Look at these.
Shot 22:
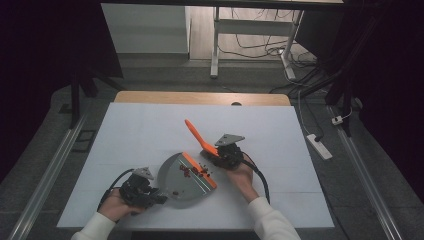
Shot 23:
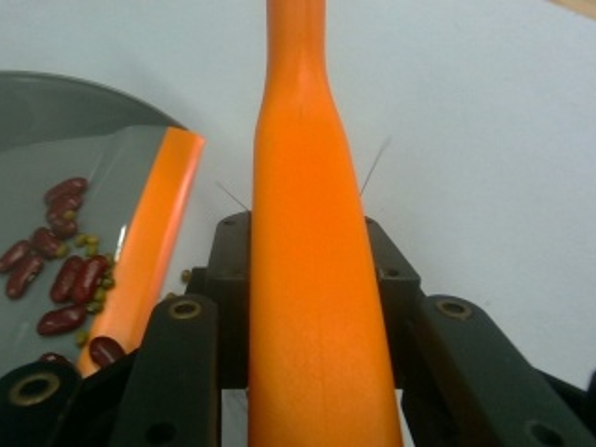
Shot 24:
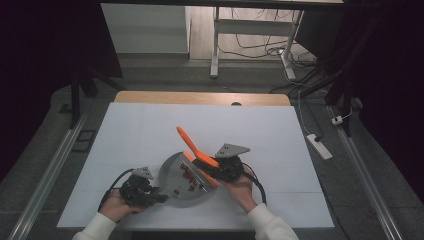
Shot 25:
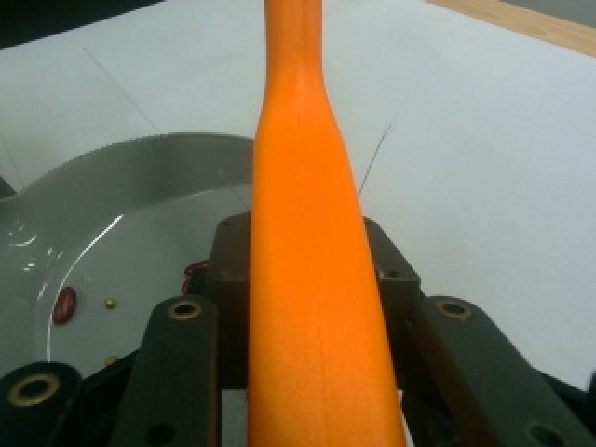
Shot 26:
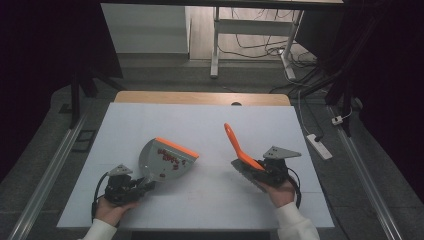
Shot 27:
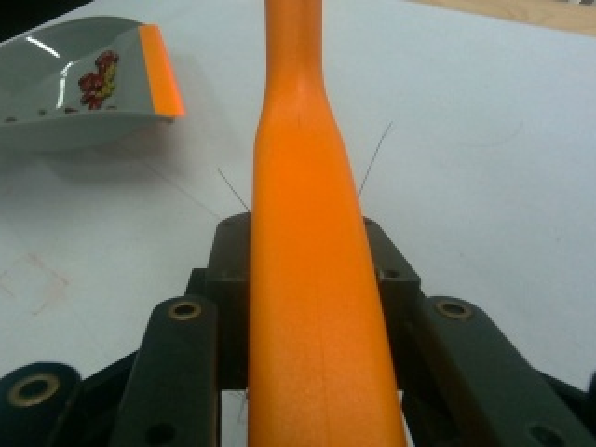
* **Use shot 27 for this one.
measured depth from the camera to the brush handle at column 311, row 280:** 2.9 in
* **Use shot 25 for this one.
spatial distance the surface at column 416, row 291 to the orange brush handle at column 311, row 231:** 0.9 in
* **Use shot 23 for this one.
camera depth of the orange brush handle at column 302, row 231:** 3.2 in
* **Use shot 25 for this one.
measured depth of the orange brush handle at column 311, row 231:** 3.2 in
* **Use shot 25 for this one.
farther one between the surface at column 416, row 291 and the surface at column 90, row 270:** The surface at column 90, row 270
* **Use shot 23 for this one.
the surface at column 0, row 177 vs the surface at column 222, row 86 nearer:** The surface at column 0, row 177
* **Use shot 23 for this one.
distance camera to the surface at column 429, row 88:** 8.6 in
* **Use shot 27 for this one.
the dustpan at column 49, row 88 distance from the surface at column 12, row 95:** 1.2 in
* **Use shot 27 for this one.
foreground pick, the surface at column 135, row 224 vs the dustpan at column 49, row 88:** The surface at column 135, row 224
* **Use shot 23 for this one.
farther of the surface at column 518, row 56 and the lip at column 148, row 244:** The surface at column 518, row 56
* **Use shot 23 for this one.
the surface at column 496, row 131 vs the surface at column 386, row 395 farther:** The surface at column 496, row 131
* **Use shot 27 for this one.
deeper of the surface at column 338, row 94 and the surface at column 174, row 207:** The surface at column 338, row 94
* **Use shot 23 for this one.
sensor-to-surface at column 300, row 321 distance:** 2.8 in
